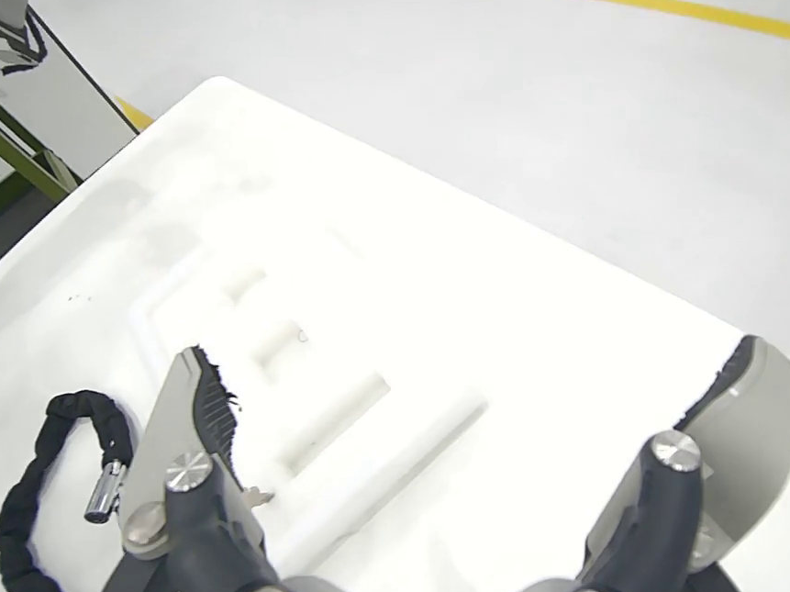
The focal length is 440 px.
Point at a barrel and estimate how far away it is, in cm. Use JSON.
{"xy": [103, 492], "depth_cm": 34.3}
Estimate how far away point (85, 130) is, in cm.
162.1
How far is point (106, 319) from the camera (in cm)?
47.6
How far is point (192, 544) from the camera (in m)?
0.074
